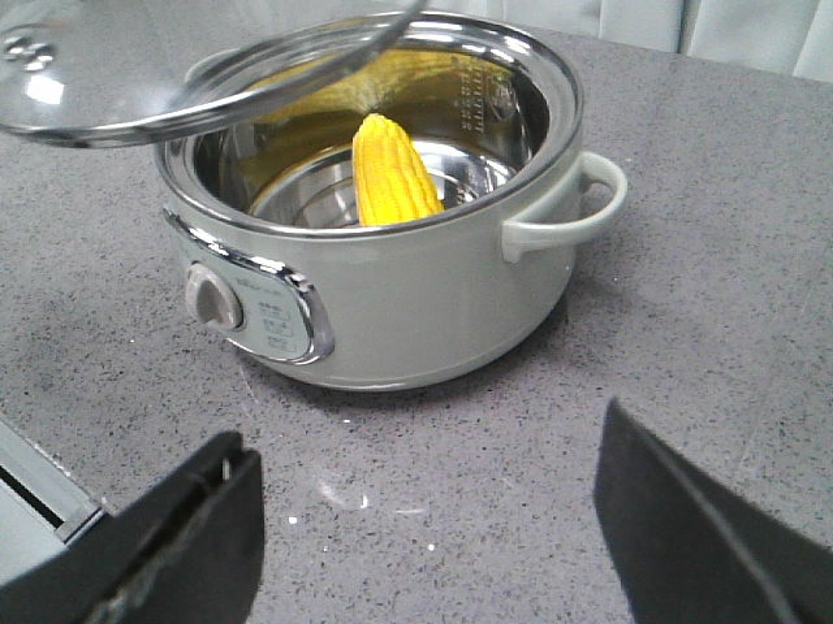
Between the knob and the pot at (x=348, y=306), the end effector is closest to the pot.
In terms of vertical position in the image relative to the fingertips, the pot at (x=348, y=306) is further up.
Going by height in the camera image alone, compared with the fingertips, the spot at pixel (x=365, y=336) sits higher.
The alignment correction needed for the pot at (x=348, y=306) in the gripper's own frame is 1.4 in left and 1.6 in down.
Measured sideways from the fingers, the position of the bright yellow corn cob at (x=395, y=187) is 0.6 in left.
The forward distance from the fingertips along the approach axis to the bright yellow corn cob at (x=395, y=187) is 10.7 in.
